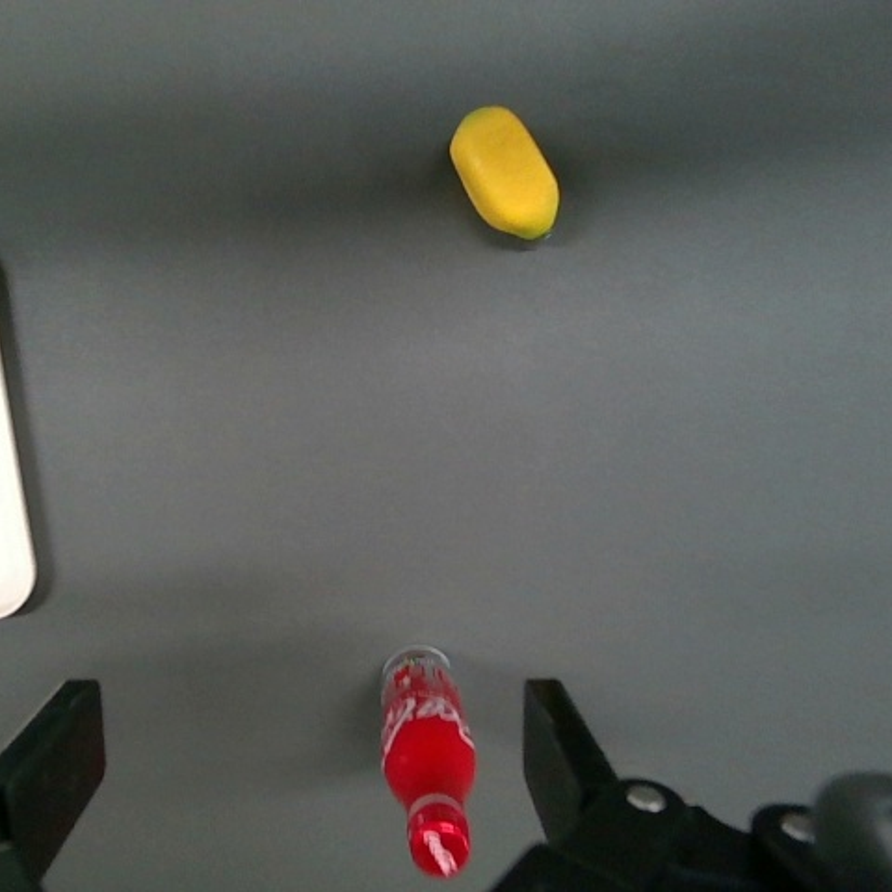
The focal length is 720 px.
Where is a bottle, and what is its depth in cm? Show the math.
Pixel: (426, 734)
Opposite edges: (383, 761), (474, 761)
Apparent span = 474 - 383 = 91 px
Physical span ≈ 4.8 cm
Distance = focal length * physical span / apparent span = 720 * 4.8 / 91 = 38.0 cm
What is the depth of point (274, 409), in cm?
48.8
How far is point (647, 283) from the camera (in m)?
0.473
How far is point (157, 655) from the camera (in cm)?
50.6
